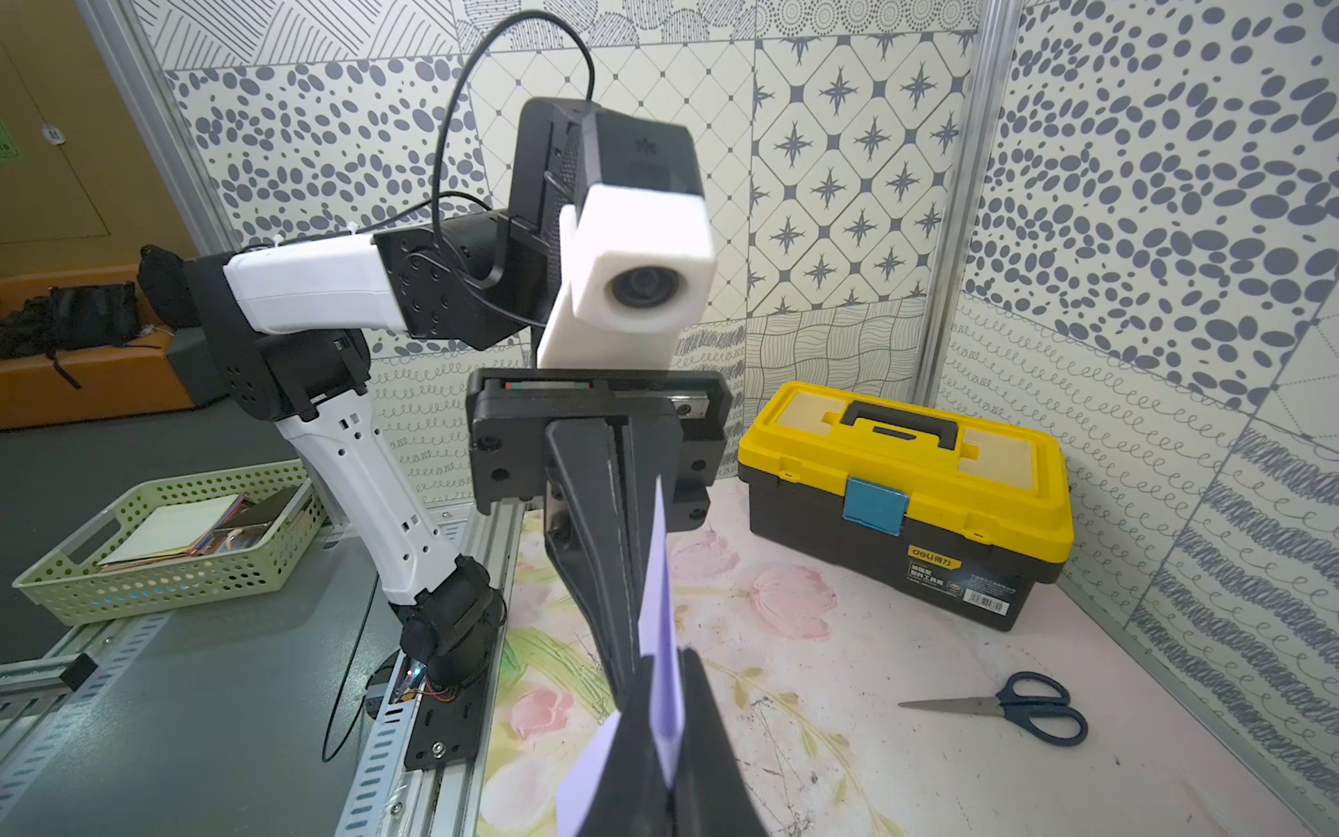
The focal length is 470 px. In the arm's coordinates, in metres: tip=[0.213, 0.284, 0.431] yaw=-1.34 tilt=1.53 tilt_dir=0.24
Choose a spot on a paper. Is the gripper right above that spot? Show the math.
Paper: at (661, 572)
Where the gripper would land: below the picture
Gap right in the picture ≈ -0.002 m
Gap up in the picture ≈ 0.032 m
Picture right, in the arm's axes = (cos(yaw), sin(yaw)) = (cos(-1.34), sin(-1.34)) = (0.229, -0.973)
Picture up, in the arm's axes = (-sin(yaw), cos(yaw)) = (0.973, 0.229)
Move = gap right · picture right + gap up · picture up = -0.002 · (0.229, -0.973) + 0.032 · (0.973, 0.229) = (0.031, 0.009) m
Target = tip + move = (0.213, 0.284) + (0.031, 0.009) = (0.244, 0.293) m
Distance to move = √(0.031² + 0.009²) = 0.032 m
Lined up (within 0.02 m)? 0.032 ≥ 0.02, so no
